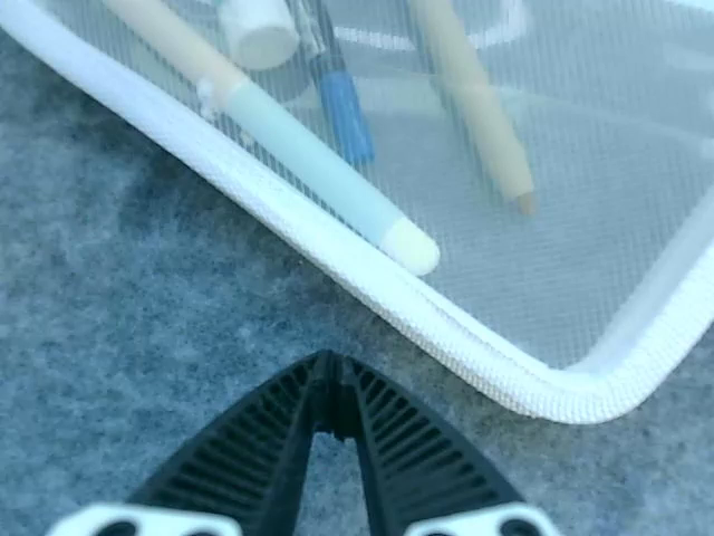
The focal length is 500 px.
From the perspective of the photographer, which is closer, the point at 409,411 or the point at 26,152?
the point at 409,411

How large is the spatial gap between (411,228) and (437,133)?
0.030m

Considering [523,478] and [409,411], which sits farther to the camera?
[523,478]

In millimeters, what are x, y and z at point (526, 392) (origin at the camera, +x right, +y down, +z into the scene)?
(36, 28, 115)

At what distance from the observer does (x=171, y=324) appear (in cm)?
14.3

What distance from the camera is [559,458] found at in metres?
0.133

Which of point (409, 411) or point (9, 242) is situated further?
point (9, 242)

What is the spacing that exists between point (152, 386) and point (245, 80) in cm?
9.3

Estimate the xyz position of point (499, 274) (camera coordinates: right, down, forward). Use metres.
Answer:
(0.036, 0.002, 0.141)

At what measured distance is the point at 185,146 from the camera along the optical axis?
0.426ft

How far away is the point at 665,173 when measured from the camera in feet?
0.470

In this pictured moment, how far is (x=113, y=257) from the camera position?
14.6 cm

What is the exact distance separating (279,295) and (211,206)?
0.110 feet

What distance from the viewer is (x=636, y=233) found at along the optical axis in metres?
0.141

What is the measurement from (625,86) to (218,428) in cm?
14.3

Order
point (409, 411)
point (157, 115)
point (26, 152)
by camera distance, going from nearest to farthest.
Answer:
point (409, 411) < point (157, 115) < point (26, 152)

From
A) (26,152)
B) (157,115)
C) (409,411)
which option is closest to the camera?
(409,411)

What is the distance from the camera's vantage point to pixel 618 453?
0.436 ft

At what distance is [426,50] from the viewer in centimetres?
15.3

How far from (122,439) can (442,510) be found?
10.0cm

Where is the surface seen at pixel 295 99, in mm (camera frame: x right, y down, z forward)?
(-23, -51, 152)

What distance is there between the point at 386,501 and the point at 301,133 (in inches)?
4.21

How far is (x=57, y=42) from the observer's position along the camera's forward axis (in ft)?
0.461
